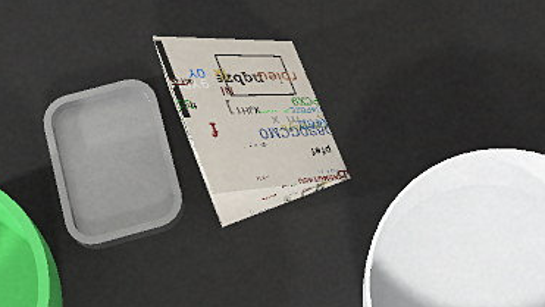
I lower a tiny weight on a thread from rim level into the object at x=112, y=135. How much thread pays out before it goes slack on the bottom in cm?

0.8

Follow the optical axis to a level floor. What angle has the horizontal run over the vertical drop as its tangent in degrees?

17

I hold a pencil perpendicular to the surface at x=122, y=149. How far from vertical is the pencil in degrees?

0

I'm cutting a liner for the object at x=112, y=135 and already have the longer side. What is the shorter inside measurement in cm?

5.1

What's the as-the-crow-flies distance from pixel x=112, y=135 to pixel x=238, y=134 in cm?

8.0

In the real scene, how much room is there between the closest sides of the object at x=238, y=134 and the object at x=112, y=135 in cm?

0.8

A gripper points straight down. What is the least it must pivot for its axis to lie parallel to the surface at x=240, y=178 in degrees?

47

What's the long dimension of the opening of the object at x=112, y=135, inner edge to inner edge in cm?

7.2

